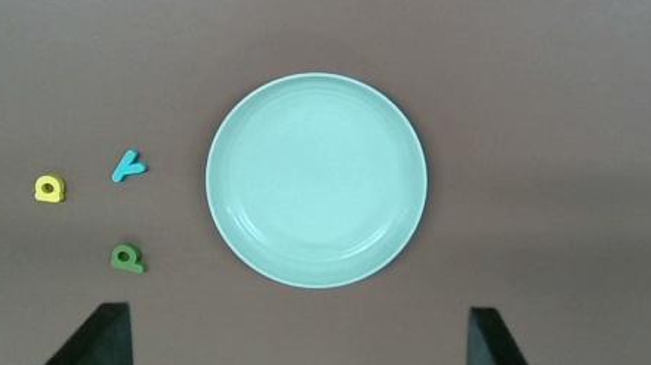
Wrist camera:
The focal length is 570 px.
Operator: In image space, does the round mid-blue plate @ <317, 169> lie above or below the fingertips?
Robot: Above
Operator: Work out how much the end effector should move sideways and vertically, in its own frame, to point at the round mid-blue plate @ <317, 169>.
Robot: 0.009 meters left, 0.036 meters down
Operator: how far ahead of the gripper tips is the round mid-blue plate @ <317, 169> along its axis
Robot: 0.367 meters
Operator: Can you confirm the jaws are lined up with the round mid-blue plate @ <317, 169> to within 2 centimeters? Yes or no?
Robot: No
